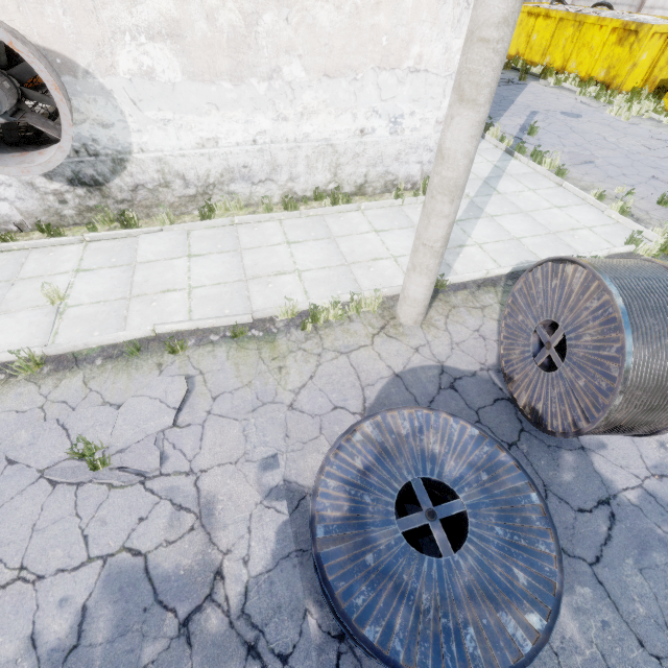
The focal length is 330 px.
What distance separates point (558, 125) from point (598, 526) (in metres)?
15.3

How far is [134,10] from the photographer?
5.25 metres

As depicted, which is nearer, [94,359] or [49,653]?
[49,653]

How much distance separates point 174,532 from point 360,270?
501cm

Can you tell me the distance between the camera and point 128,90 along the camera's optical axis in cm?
591

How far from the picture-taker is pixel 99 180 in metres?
6.77

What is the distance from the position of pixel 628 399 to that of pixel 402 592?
2644 mm

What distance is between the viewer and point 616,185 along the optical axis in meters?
9.61

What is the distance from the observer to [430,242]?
4.42 m

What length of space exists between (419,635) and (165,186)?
27.3ft

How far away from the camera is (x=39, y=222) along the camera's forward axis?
701 centimetres

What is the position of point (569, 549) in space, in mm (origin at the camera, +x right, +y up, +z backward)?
(2461, -2254, -3492)

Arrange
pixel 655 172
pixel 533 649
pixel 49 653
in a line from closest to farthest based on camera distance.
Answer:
pixel 533 649, pixel 49 653, pixel 655 172

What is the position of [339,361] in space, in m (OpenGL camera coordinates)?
(0.09, -0.42, -5.04)

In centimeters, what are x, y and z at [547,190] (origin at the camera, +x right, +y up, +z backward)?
(590, 397, -923)

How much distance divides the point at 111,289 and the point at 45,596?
449 centimetres

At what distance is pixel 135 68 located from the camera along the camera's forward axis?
5.73 metres

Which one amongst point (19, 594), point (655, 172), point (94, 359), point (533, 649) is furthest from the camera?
point (655, 172)

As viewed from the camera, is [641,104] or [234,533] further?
[641,104]

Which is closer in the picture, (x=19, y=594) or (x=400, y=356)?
(x=19, y=594)

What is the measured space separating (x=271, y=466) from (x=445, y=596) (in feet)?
7.17

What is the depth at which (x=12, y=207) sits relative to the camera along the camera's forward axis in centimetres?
668

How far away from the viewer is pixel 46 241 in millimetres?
6652
